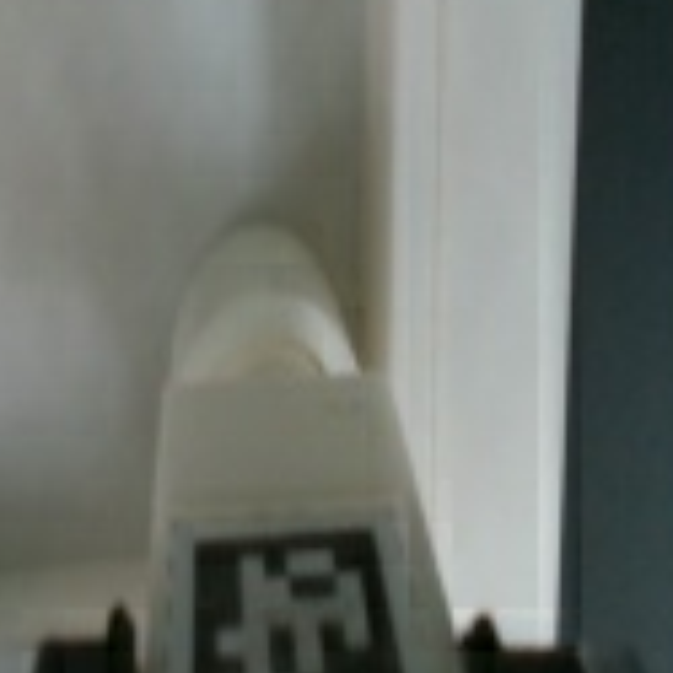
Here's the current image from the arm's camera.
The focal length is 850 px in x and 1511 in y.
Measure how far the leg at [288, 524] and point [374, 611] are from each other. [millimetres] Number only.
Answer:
11
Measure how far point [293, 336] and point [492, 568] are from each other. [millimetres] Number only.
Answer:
38
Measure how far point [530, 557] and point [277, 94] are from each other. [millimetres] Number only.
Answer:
59
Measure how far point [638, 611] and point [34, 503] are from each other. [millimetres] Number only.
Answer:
118
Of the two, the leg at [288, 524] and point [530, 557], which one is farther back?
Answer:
point [530, 557]
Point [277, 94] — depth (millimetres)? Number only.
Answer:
146
